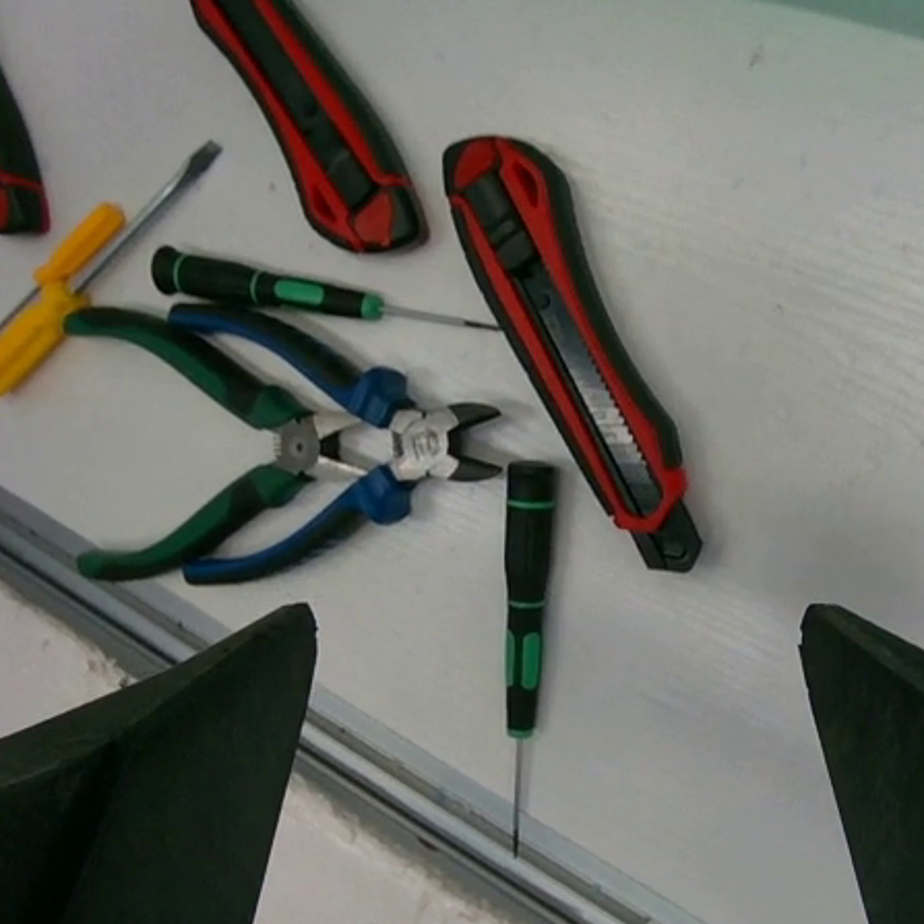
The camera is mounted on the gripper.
In the gripper's forward direction, the gap from the tips to the pliers measures 0.136 m.
Aligning the TCP with the yellow screwdriver requires a shift to the left.
The fingertips would draw even with the knife after a forward move of 0.130 m.
